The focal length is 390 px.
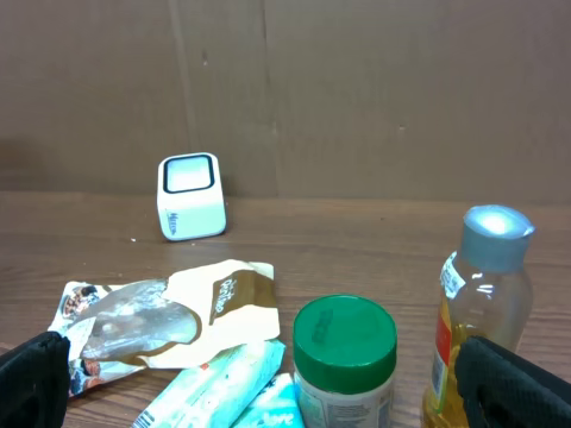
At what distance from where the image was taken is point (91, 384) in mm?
302

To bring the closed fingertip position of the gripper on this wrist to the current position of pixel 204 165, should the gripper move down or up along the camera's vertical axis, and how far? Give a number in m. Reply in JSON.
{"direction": "up", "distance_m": 0.107}

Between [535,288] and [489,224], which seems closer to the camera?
[489,224]

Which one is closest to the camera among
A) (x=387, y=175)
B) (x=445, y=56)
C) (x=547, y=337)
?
(x=547, y=337)

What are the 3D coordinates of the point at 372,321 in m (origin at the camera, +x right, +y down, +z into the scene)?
(0.056, 0.069, 0.250)

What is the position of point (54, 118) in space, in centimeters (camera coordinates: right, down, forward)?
(-43.4, -18.0, 70.4)

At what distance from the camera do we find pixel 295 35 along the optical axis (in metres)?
0.55

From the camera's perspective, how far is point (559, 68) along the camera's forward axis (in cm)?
49.7

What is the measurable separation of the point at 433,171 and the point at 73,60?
0.62 metres

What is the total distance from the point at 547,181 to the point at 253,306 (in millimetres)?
483

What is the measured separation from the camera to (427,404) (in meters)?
0.26

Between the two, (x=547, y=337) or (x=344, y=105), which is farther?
(x=344, y=105)

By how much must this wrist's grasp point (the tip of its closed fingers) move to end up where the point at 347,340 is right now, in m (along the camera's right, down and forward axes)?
(0.041, 0.043, 0.142)

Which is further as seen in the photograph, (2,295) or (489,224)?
(2,295)

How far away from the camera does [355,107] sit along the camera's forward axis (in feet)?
1.88

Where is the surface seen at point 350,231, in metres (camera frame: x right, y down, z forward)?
(0.089, 0.024, 0.536)

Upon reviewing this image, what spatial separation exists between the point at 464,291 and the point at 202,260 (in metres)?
0.34

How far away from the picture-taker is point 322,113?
0.59m

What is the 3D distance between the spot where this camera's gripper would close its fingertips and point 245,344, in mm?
198

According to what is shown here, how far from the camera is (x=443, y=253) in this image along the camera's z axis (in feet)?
1.54

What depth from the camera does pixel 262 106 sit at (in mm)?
605

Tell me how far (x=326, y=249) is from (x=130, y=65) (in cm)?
44.1

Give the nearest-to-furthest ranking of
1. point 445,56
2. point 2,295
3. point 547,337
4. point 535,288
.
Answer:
point 547,337 → point 535,288 → point 2,295 → point 445,56

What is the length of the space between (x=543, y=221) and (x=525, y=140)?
0.374ft

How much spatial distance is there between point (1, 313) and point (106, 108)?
0.39 metres

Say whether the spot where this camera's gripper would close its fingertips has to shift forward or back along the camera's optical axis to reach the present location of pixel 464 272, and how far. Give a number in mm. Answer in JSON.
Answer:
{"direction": "forward", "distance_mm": 115}

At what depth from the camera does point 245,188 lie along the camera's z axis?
67.5 cm
